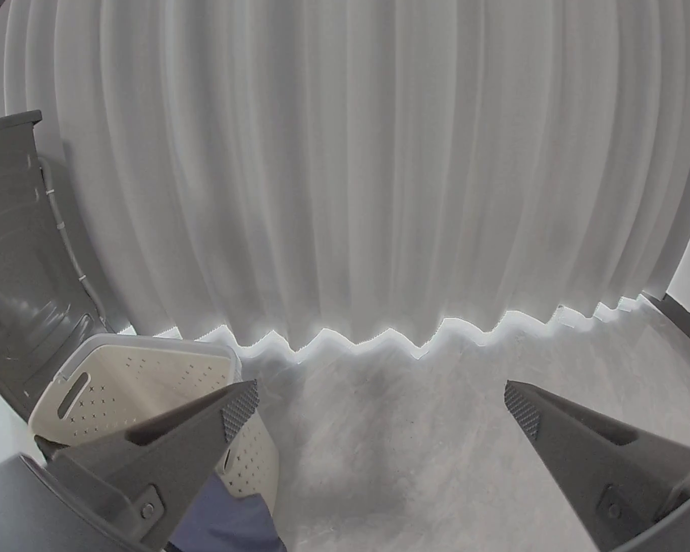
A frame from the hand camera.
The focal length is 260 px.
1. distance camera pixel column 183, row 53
Approximately 0.409 metres.
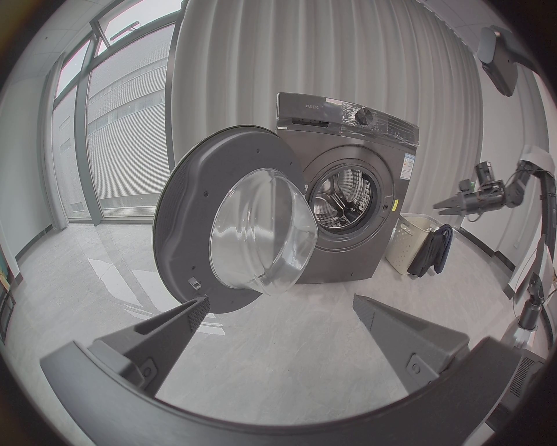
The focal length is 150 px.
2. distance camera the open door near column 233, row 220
Approximately 0.250 metres.
